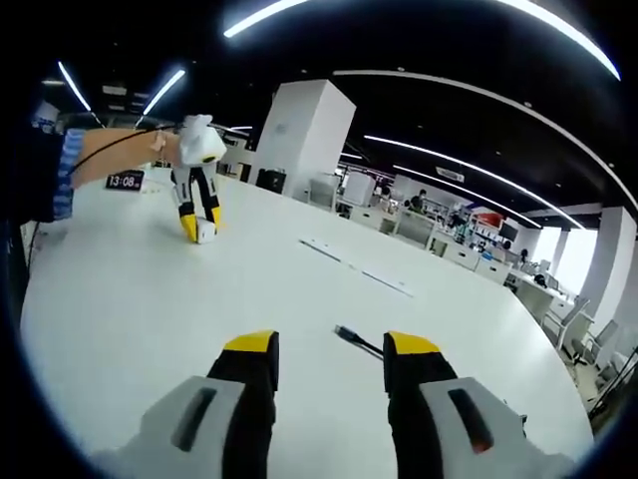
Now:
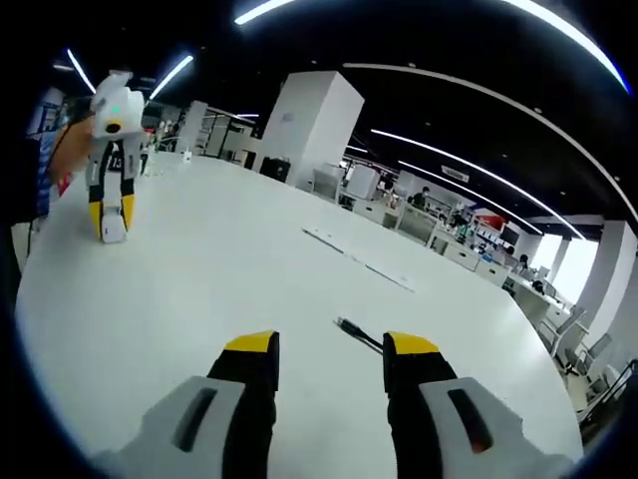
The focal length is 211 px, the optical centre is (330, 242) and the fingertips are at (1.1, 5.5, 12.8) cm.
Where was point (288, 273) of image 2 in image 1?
[286, 284]
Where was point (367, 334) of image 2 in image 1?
[365, 339]
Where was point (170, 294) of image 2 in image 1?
[172, 306]
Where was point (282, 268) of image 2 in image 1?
[280, 280]
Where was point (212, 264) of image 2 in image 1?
[212, 278]
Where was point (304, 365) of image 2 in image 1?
[304, 373]
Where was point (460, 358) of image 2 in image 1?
[460, 359]
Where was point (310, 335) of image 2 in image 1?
[309, 344]
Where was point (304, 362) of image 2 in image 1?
[304, 370]
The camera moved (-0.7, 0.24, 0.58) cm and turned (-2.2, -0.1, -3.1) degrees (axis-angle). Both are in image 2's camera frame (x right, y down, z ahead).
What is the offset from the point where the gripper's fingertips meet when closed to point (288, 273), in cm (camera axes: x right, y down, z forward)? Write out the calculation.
In image 1: (286, 284)
Lens distortion: small
Without the rotation = (286, 284) rotated by (2.2, 0.1, 3.1) degrees = (285, 273)
Shift in x = 285 - 288 = -3 px, too small to triangulate
Depth ≈ 29.5 cm
Right of the camera = (x - centre x) * depth / focal length = (288 - 330) * 29.5 / 211 = -5.9 cm
Down from the camera = (y - centre y) * depth / focal length = (273 - 242) * 29.5 / 211 = 4.3 cm
Offset = (right, down, depth) - fingertips = (-5.9, 4.3, 29.5) - (1.1, 5.5, 12.8) = (-7.0, -1.2, 16.7) cm
Between the fingers? no
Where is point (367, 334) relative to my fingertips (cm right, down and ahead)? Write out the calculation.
In image 1: (365, 339)
Lens distortion: small
Without the rotation = (365, 339) rotated by (2.2, 0.1, 3.1) degrees = (360, 331)
Shift in x = 360 - 367 = -7 px, too small to triangulate
Depth ≈ 22.5 cm
Right of the camera ≈ 4.3 cm
Down from the camera ≈ 10.6 cm
Offset = (right, down, depth) - fingertips = (4.3, 10.6, 22.5) - (1.1, 5.5, 12.8) = (3.2, 5.1, 9.7) cm
Between the fingers? no
